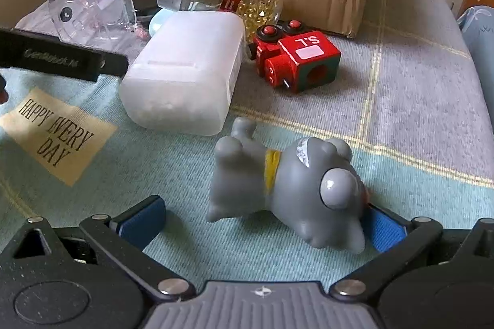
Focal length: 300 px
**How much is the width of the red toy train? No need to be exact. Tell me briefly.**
2 inches wide.

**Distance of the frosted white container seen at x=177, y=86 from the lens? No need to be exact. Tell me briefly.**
Estimated at 6 inches.

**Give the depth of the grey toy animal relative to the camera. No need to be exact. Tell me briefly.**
4 inches or so.

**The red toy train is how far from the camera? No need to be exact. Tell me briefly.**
Maybe 8 inches.

